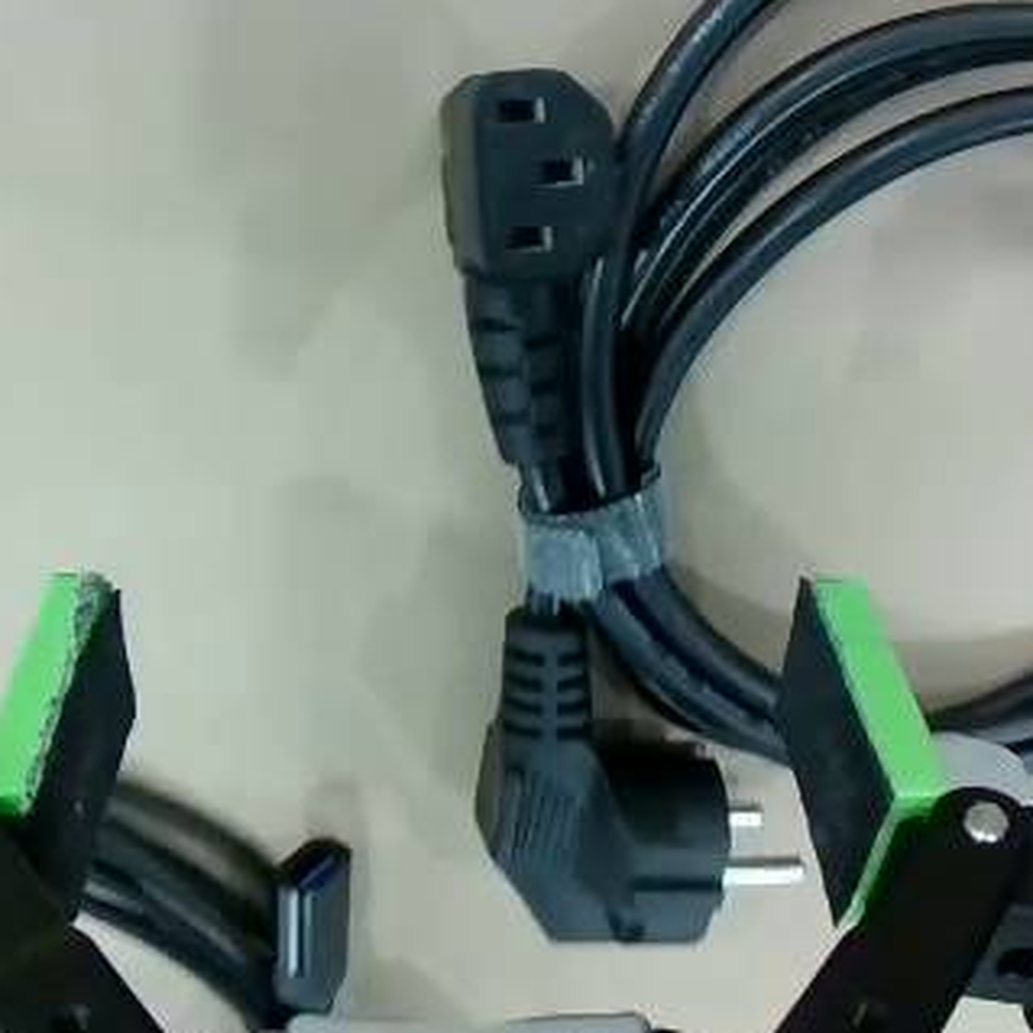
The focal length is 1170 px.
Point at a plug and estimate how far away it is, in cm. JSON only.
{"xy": [607, 833], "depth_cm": 17.1}
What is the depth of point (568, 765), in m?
0.171
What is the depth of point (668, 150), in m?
0.155
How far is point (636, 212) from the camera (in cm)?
14.8
